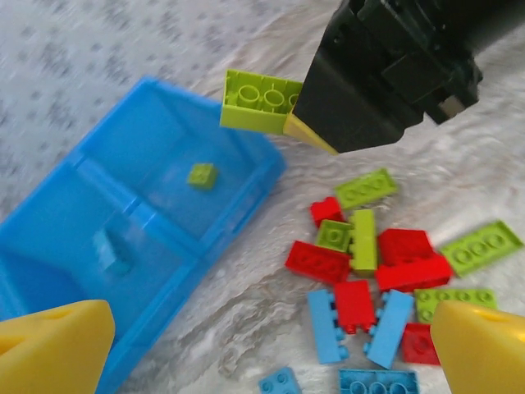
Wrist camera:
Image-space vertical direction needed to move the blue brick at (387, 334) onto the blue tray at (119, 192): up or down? up
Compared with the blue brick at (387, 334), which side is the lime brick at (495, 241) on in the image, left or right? right
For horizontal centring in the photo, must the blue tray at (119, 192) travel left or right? right
